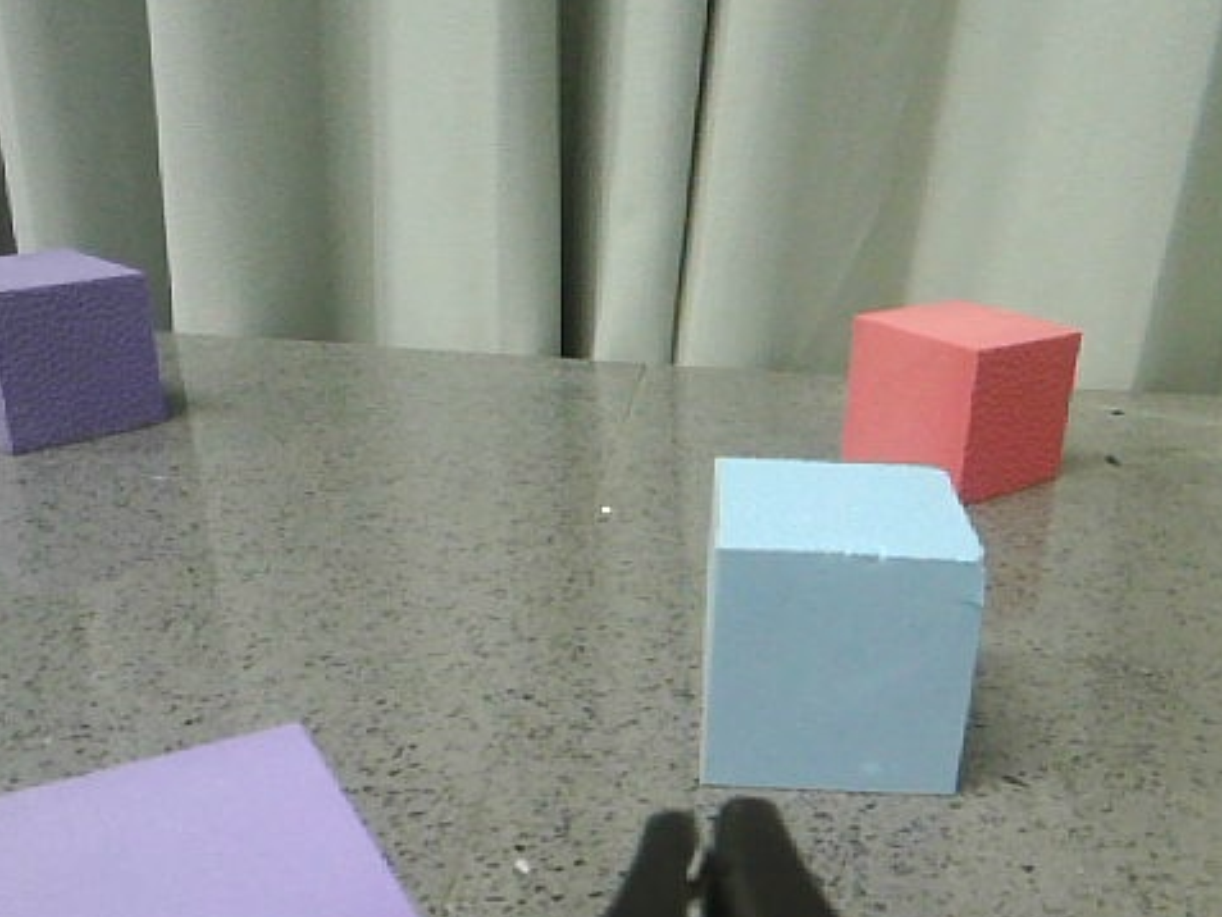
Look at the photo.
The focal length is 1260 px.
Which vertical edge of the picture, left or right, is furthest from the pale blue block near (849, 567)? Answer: Left
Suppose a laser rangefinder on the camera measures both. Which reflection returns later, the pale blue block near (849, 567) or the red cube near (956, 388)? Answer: The red cube
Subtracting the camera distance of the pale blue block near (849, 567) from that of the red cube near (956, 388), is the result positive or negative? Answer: Positive
